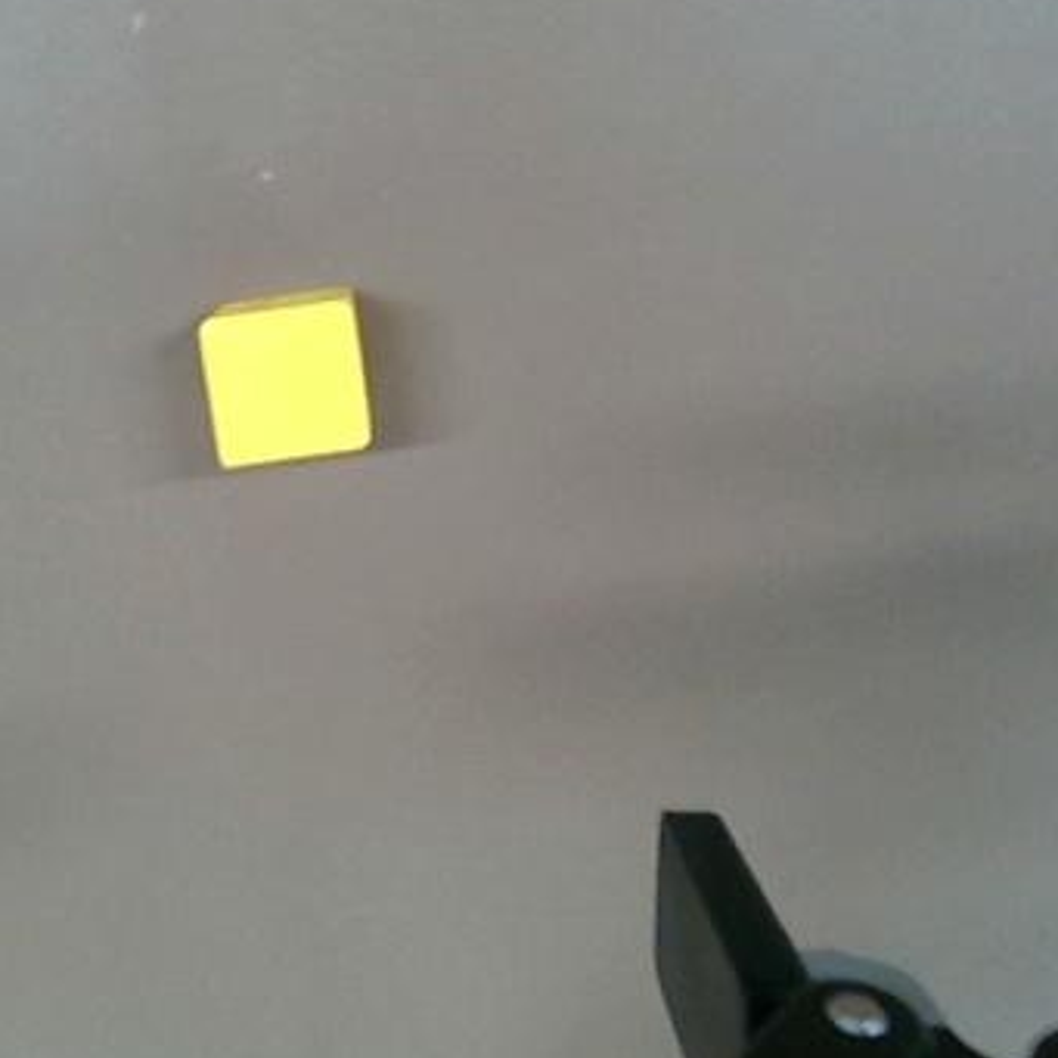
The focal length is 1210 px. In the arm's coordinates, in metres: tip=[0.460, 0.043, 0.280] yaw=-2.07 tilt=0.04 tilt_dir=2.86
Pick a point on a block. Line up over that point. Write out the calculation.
Block: at (283, 376)
Going straight down, the gripper lands at: (352, 452)
Gap right in the picture ~ -0.021 m
Gap up in the picture ~ 0.036 m
Picture right, in the arm's axes = (cos(yaw), sin(yaw)) = (cos(-2.07), sin(-2.07)) = (-0.479, -0.878)
Picture up, in the arm's axes = (-sin(yaw), cos(yaw)) = (0.878, -0.479)
Move = gap right * picture right + gap up * picture up = -0.021 * (-0.479, -0.878) + 0.036 * (0.878, -0.479) = (0.042, 0.001) m
New position = tip + move = (0.460, 0.043) + (0.042, 0.001) = (0.502, 0.044) m
Distance to move = sqrt(0.042**2 + 0.001**2) = 0.042 m
Already lined up (within 0.02 m)? 0.042 >= 0.02, so no
